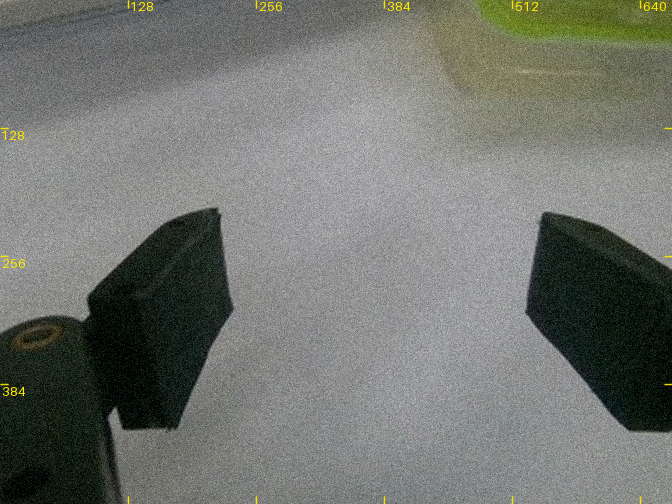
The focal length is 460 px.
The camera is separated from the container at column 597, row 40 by 0.192 m.
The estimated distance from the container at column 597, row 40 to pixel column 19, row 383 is 0.230 m.
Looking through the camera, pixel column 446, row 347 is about 0.162 m away.
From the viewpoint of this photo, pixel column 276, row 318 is 0.154 m away.
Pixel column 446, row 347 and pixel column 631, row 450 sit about 0.076 m from each other.
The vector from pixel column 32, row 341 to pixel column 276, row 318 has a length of 0.087 m.
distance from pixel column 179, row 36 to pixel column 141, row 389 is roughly 0.171 m
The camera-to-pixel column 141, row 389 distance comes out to 0.076 m.
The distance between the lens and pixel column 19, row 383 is 0.062 m.
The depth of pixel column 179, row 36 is 0.197 m.
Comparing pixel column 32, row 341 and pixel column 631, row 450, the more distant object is pixel column 631, row 450.
